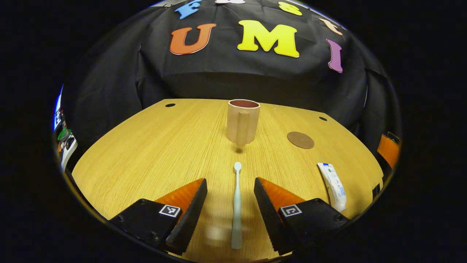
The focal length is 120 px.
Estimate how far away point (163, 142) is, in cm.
25.5
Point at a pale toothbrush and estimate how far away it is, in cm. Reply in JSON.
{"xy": [237, 204], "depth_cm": 13.6}
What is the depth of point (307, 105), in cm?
57.4
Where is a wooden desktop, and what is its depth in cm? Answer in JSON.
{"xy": [153, 146], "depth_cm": 23.7}
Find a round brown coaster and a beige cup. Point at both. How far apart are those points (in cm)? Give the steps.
Round brown coaster: pixel (300, 140), depth ≈ 29.7 cm
Beige cup: pixel (242, 121), depth ≈ 20.4 cm
Gap in the image plane ≈ 18.4 cm
Depth gap = 29.7 - 20.4 = 9.3 cm
Distance = √(gap in the image plane² + depth gap²) = √(18.4² + 9.3²) = 20.6 cm
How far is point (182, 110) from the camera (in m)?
0.439
